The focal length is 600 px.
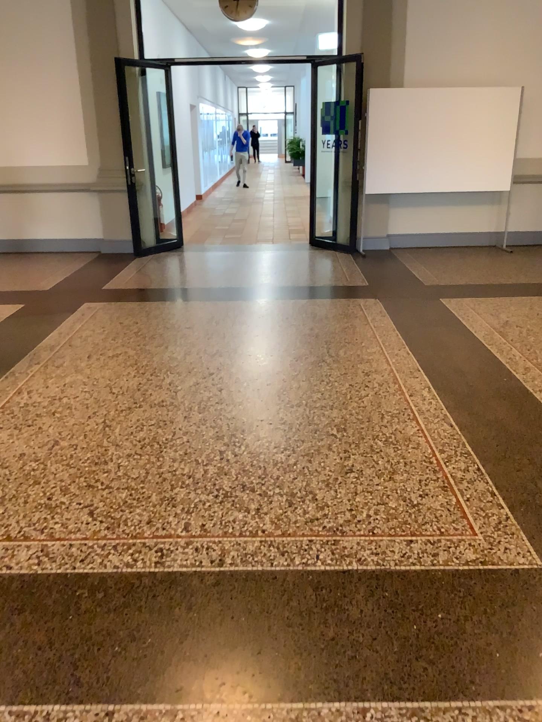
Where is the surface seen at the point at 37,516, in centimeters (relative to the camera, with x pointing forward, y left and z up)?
(247, 96, -67)

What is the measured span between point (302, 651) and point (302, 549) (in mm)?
470

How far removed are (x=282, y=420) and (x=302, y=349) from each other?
44.0 inches

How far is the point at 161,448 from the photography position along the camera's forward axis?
2.99 metres

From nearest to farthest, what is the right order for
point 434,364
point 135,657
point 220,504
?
point 135,657 < point 220,504 < point 434,364

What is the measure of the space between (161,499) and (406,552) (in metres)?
1.03

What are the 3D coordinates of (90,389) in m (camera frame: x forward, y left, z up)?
(3.71, 1.11, -0.22)

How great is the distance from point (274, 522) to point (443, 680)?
89 cm

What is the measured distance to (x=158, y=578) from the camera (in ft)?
6.94

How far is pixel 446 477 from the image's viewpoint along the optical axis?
2.71 m

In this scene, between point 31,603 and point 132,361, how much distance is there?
89.8 inches

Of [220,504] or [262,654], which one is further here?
[220,504]

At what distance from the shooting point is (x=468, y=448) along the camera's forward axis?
9.67 ft

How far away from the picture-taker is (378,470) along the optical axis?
2.77 metres

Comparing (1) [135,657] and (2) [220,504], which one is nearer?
(1) [135,657]

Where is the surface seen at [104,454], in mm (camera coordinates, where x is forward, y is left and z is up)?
(2943, 808, -494)

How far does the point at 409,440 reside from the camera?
3045 millimetres

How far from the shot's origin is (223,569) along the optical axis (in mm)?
2152

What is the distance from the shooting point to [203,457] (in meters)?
2.91

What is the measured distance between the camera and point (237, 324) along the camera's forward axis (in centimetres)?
487

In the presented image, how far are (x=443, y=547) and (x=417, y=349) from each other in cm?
220

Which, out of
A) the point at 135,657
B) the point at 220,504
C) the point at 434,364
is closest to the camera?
the point at 135,657
